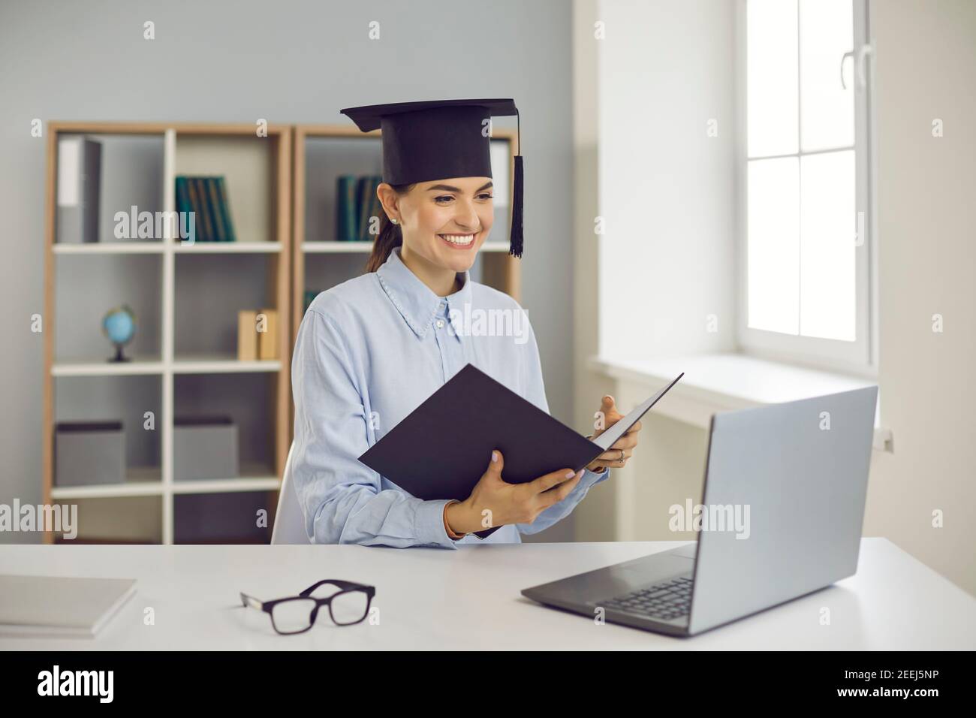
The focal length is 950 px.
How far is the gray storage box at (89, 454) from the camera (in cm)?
313.7
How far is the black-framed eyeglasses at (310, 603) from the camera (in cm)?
109.4
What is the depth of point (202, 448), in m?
3.219
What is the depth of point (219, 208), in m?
3.221
